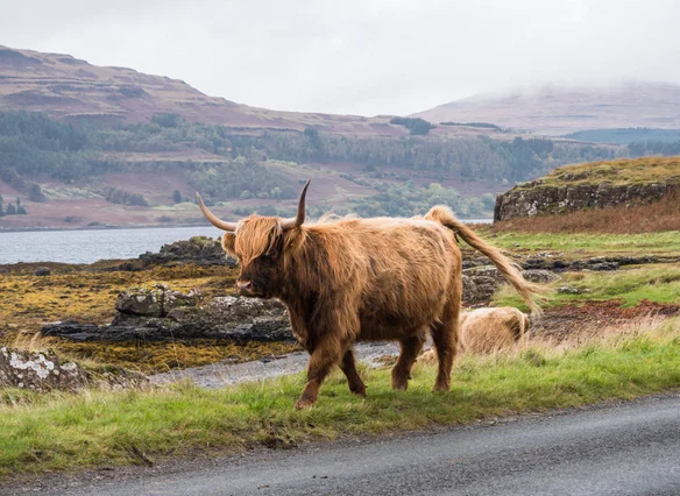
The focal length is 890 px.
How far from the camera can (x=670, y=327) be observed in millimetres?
16830

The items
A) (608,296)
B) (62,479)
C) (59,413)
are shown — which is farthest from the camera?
(608,296)

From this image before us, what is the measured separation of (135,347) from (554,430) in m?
16.2

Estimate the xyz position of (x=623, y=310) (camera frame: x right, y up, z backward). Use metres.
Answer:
(7.60, -1.67, -23.99)

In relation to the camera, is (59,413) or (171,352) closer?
(59,413)

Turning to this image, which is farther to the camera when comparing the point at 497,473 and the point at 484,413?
the point at 484,413

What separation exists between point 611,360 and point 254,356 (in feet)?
38.4

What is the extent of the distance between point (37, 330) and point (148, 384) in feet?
52.9

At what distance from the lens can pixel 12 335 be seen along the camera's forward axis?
25.8m

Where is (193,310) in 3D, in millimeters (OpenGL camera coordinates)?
(-4063, -1732, -24877)

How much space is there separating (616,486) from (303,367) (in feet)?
46.5

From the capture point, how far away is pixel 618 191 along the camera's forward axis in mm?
55871

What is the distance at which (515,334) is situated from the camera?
1788 centimetres

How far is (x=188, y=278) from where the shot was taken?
36.8m

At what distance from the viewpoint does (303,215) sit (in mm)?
9507

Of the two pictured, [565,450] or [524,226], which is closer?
[565,450]

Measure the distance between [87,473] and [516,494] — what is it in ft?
11.2

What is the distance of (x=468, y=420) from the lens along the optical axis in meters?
9.56

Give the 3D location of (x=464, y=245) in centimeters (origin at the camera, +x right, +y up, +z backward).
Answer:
(689, 16, -4975)

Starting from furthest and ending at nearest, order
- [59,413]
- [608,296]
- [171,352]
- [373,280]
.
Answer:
[608,296]
[171,352]
[373,280]
[59,413]

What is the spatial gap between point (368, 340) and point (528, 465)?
11.2 feet

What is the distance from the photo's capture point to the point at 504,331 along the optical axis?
17533 millimetres

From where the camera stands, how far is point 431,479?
23.6 ft
